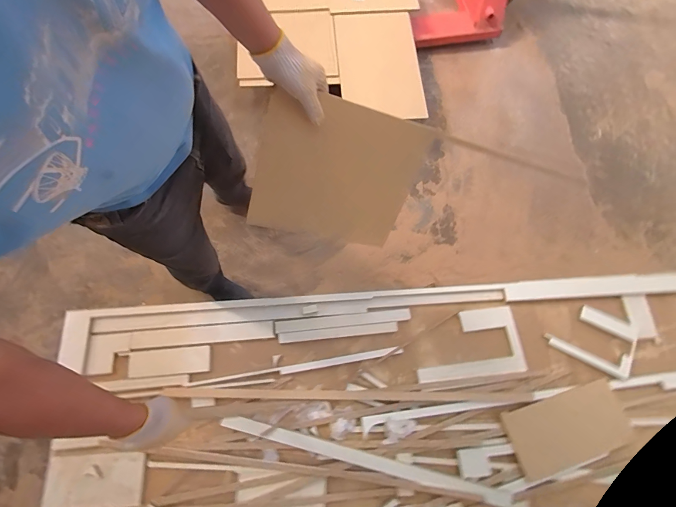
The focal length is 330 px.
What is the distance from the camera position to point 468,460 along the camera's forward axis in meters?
1.018

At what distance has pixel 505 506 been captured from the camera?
3.157 feet

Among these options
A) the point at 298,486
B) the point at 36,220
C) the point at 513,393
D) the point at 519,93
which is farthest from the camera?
the point at 519,93

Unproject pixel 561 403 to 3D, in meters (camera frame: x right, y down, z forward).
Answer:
(0.728, 0.490, 1.072)

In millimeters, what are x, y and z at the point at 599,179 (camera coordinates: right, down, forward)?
(1186, -334, 1492)

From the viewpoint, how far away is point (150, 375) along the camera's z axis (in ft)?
3.461

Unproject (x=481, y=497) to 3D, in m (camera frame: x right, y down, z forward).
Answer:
(0.417, 0.709, 0.956)

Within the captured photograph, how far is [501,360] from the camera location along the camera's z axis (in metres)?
1.124

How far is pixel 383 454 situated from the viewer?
100.7cm

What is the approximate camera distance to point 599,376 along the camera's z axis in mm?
1097

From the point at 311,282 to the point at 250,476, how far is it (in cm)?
67.0

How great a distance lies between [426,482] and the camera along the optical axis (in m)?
0.983

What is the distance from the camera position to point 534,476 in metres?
1.002

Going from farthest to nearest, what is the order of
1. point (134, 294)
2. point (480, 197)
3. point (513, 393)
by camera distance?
1. point (480, 197)
2. point (134, 294)
3. point (513, 393)

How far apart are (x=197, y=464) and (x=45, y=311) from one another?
0.832 metres

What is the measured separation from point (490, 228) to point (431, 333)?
0.579 meters

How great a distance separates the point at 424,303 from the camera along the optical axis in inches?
46.36

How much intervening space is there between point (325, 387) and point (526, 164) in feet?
4.317

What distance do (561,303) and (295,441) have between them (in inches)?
40.48

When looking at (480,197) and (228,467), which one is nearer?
(228,467)

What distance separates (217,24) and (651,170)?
84.18 inches

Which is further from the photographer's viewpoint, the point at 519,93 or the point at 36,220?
the point at 519,93
